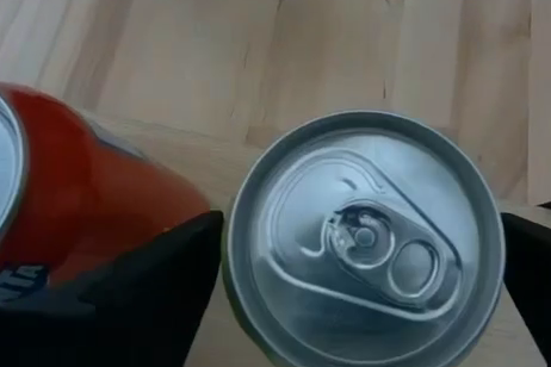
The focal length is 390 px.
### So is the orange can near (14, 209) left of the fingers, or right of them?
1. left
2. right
1. left

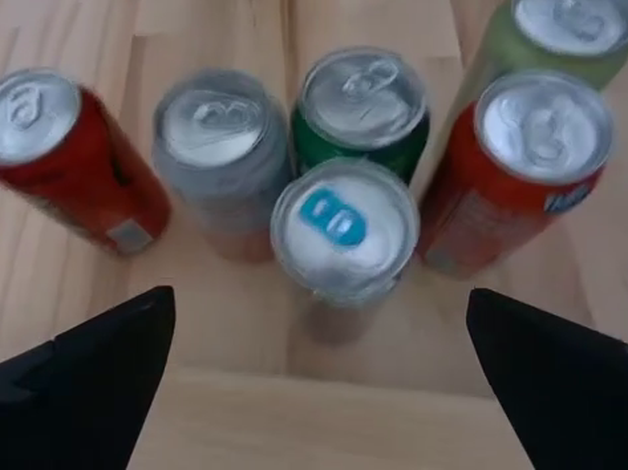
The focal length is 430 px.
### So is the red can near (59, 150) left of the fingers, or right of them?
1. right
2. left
2. left

